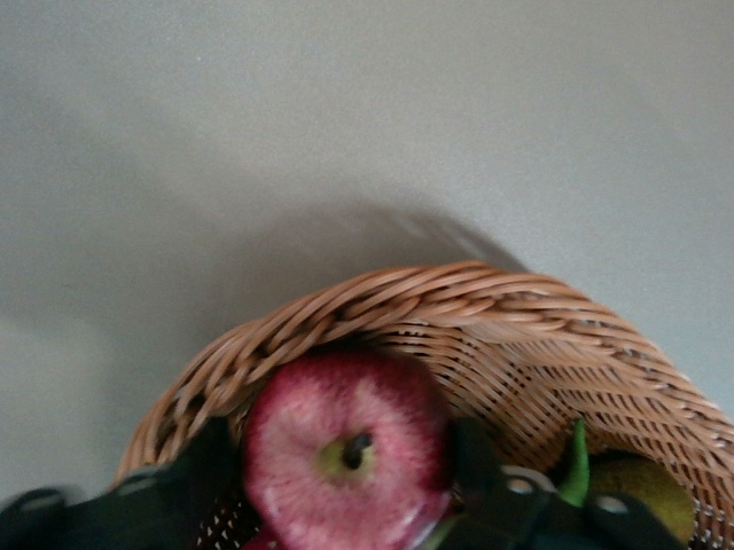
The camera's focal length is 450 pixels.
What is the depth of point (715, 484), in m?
0.180
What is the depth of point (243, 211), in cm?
18.9
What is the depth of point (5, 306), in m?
0.186
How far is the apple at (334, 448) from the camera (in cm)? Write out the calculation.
Physical size ≈ 6.5 cm
Edge pixels: (243, 448), (450, 448)
Size in pixels = 450 - 243 = 207 px
Depth = focal length · physical size / size in pixels = 450 · 6.5 / 207 = 14.1 cm
